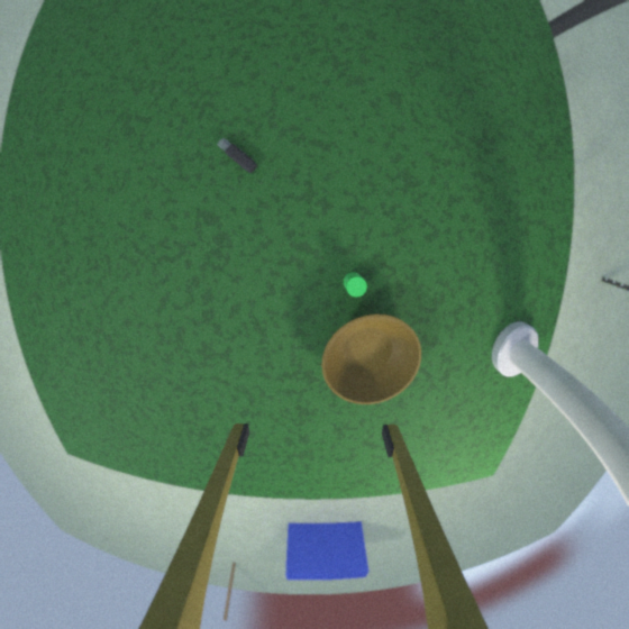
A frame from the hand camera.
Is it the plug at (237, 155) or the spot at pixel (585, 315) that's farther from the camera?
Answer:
spot at pixel (585, 315)
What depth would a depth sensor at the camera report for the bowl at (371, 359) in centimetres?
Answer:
37.6
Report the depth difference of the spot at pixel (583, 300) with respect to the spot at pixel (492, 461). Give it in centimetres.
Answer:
75.3
